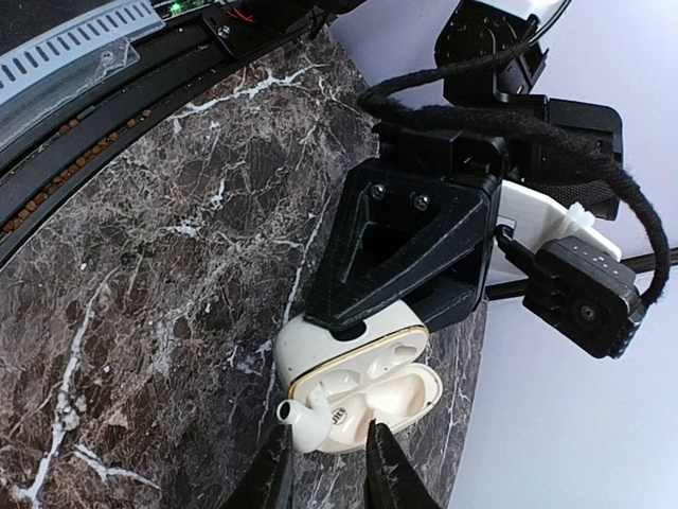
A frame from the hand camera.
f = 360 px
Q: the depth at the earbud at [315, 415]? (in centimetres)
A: 10.4 centimetres.
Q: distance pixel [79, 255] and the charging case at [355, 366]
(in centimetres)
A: 20.4 centimetres.
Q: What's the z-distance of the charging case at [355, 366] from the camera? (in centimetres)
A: 11.3 centimetres.
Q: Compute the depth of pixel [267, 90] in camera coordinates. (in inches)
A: 14.8 inches.
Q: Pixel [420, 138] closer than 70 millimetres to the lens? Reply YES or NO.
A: NO.
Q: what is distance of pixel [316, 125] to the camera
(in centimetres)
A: 43.3 centimetres.
